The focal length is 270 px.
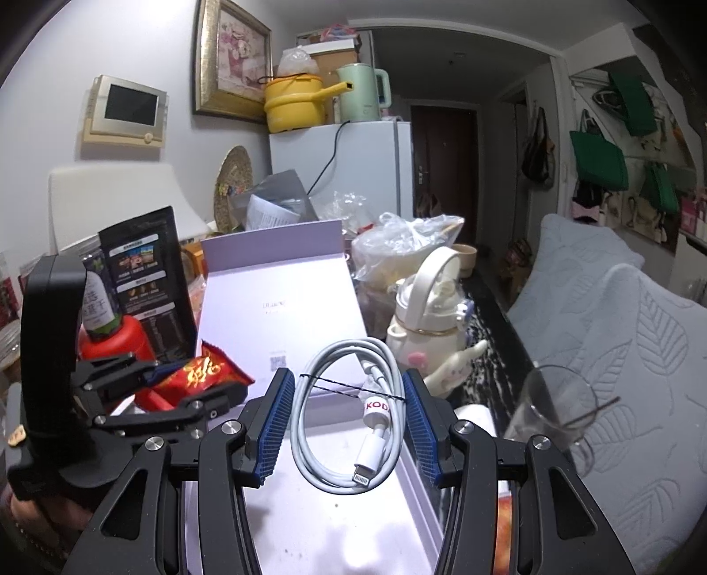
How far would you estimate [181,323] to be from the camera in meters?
0.354

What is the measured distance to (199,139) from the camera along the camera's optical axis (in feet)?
1.953

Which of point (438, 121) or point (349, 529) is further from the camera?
point (438, 121)

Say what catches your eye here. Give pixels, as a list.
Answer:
- glass (552, 412)
- coiled white cable (349, 420)

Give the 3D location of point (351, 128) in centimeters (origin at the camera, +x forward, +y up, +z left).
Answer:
(79.1, 58.8, -1.1)

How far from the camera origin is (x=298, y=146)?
842 millimetres

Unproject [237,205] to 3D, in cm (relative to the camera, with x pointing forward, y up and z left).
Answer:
(55.8, 22.1, 25.3)

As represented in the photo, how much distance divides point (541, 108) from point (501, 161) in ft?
4.284

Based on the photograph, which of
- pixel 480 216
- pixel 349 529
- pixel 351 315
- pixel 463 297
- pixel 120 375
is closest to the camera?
pixel 120 375

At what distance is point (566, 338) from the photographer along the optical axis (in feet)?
1.650

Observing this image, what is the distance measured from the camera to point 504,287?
219.3 cm

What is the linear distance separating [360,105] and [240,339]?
86.9 centimetres

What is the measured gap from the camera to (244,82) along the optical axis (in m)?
0.669

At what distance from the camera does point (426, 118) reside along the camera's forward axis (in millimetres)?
2906

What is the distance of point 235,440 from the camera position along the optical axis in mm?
71

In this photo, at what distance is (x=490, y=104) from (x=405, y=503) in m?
3.806

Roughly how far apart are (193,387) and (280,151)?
939mm

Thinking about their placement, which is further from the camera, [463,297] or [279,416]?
[463,297]
